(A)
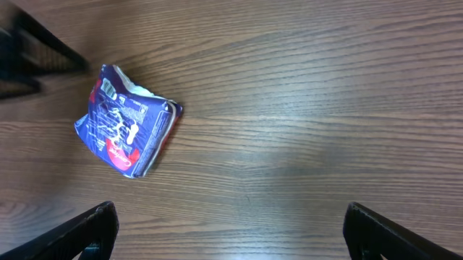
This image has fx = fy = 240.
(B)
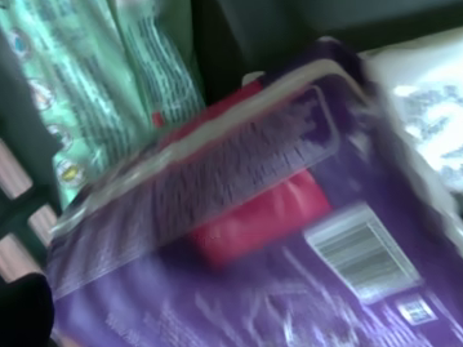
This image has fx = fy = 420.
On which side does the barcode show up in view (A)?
left
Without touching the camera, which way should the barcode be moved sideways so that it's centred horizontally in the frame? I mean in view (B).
left
